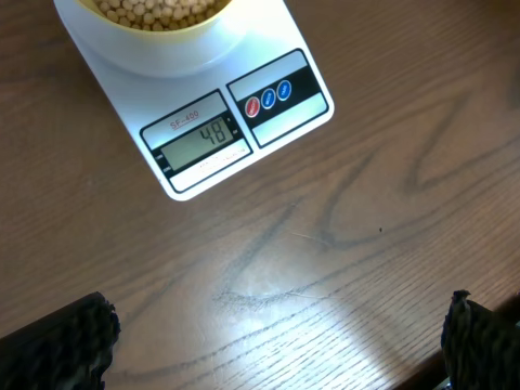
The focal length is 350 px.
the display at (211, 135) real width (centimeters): 2
